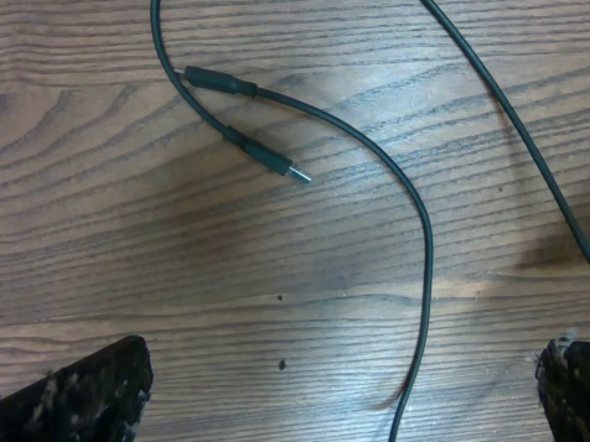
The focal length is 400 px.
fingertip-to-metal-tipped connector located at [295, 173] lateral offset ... Left 2.9 cm.
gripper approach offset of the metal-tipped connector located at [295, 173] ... 13.5 cm.
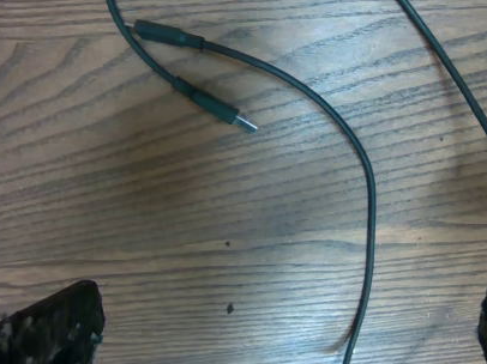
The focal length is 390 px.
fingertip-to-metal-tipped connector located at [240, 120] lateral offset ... Left 3.0 cm.
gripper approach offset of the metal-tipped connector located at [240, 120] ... 13.5 cm.
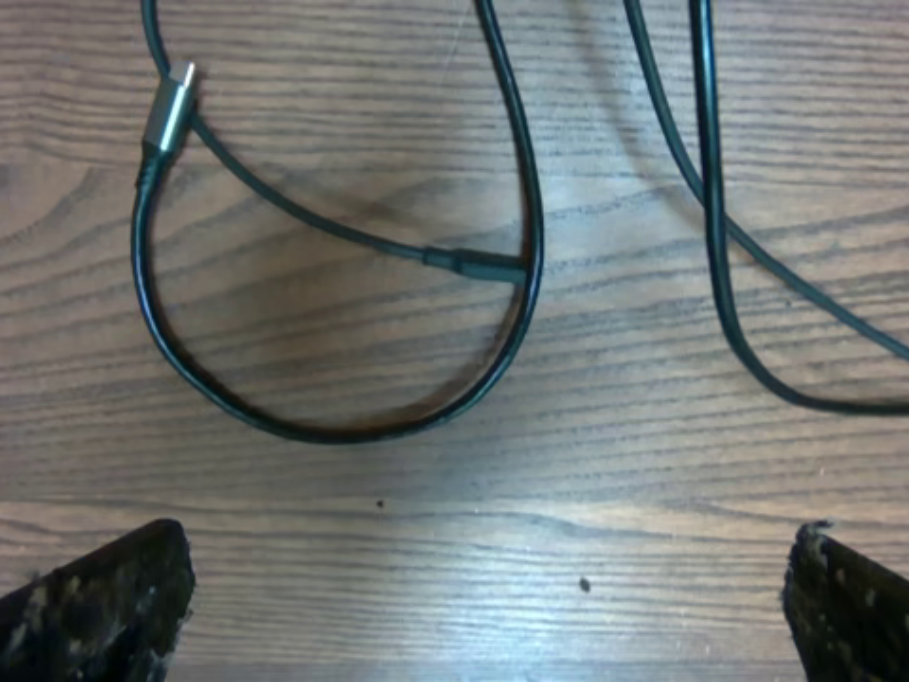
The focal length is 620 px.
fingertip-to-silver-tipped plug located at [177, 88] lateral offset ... Left 9.8 cm.
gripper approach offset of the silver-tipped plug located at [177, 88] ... 13.3 cm.
